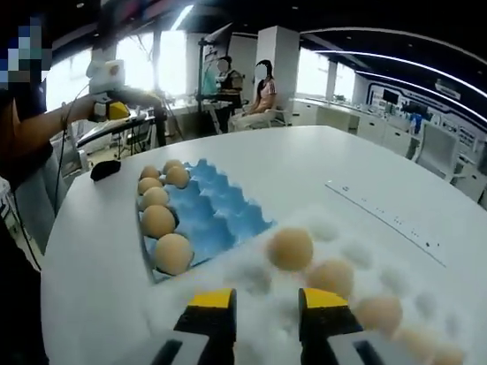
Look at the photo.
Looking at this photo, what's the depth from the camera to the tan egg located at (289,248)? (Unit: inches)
It's 6.3 inches away.
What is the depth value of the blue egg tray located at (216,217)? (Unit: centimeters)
Estimated at 20.6 centimeters.
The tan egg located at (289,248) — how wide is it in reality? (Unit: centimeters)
The tan egg located at (289,248): about 4.2 centimeters.
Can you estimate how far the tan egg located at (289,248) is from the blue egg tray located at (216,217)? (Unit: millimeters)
It comes to 93 millimeters.
